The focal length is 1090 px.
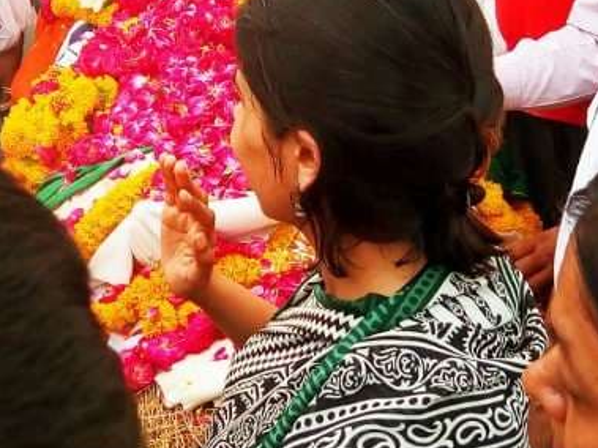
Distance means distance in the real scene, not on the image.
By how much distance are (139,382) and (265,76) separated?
914mm

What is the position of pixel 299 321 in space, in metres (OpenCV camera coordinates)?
(0.00, 0.15, 1.66)

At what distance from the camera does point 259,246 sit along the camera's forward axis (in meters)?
2.47

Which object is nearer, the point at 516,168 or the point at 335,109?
the point at 335,109

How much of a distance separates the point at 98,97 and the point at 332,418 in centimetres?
188

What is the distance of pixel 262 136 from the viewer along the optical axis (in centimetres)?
162

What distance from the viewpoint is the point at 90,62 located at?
3.18 metres

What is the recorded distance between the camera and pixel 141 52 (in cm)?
311

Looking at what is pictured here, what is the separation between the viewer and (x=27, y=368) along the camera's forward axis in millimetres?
513

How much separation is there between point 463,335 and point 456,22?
44 centimetres

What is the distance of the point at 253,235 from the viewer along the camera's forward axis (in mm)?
2481

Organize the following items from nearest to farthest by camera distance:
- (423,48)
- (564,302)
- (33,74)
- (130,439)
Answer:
(130,439), (564,302), (423,48), (33,74)

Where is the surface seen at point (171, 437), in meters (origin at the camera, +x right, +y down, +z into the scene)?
(-0.25, 0.42, 2.12)

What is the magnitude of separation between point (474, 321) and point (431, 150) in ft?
0.82

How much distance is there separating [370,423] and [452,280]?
29cm

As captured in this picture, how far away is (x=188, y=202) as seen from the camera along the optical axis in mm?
1890

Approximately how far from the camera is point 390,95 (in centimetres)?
151

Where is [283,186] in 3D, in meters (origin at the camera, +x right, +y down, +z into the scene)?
(-0.02, -0.06, 1.63)

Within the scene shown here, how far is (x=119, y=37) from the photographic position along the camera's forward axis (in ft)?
10.6

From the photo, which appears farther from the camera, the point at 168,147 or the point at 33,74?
the point at 33,74

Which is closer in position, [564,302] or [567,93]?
[564,302]

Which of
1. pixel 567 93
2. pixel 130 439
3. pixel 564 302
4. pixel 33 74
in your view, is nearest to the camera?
pixel 130 439

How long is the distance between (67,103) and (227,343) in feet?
3.57
